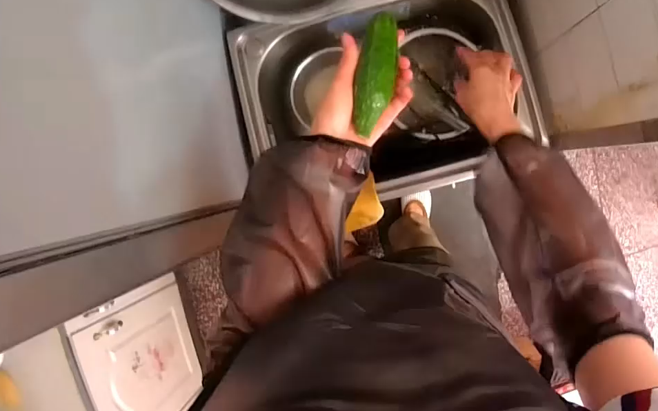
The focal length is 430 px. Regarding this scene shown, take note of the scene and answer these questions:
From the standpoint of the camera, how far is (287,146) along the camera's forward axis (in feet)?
1.35

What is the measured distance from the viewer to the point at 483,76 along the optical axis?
1.573 feet

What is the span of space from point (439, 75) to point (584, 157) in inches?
33.76

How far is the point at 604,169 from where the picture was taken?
1.25 metres

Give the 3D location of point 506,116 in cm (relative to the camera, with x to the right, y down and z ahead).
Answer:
(20.6, -10.2, 45.5)

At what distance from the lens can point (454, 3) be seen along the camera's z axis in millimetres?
644

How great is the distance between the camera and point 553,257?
35.6 centimetres

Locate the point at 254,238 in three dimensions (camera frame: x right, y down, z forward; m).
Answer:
(-0.071, 0.032, 0.399)

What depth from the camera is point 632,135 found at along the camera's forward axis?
383mm

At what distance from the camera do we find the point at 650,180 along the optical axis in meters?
1.23

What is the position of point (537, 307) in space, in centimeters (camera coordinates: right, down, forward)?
(19.0, 9.8, 35.1)

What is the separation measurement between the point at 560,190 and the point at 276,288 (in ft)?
0.99

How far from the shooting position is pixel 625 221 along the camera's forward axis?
1.26 m

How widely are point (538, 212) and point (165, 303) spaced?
1.24 meters

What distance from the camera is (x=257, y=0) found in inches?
24.65
